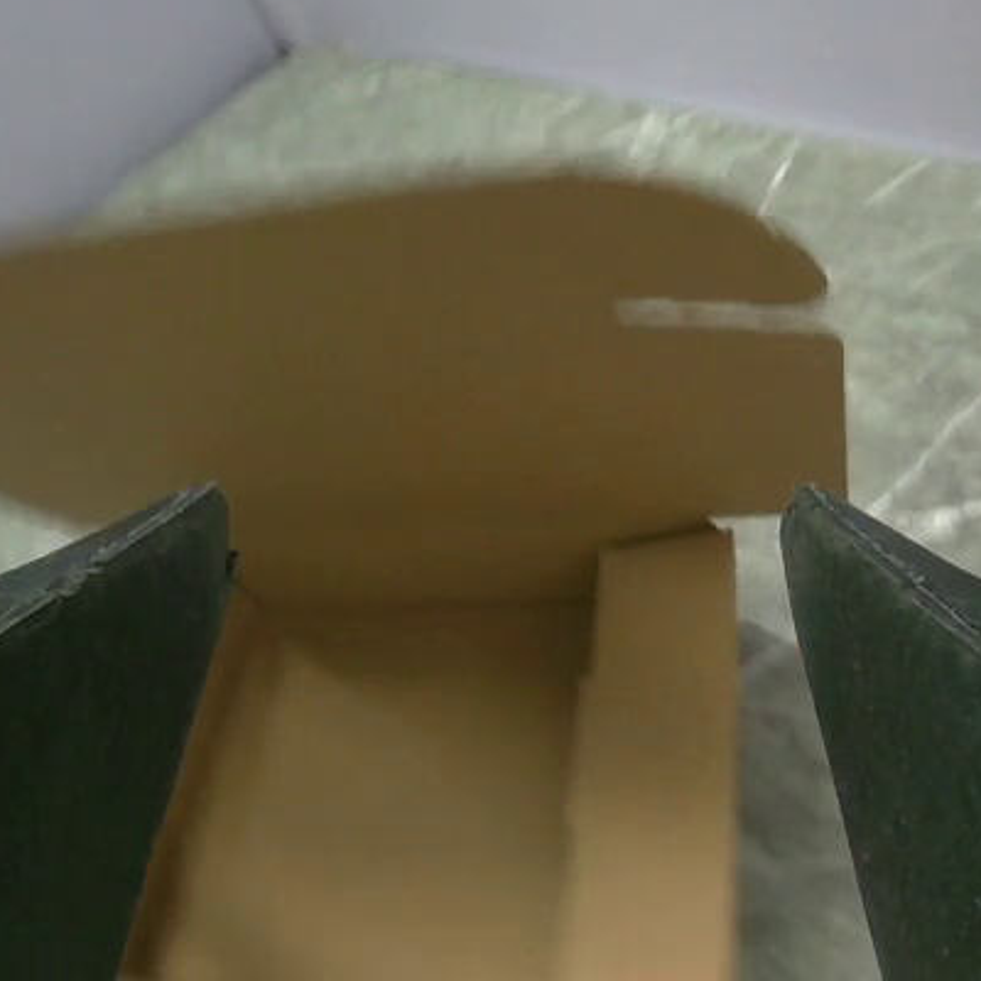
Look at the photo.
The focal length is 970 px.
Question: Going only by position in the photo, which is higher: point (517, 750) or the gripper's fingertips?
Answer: The gripper's fingertips are higher in the photo.

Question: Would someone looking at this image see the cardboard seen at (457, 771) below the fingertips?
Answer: Yes.

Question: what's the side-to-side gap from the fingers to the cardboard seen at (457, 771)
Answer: Just about 3.2cm left.

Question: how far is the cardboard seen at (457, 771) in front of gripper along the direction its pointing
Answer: About 6.4cm along the axis.

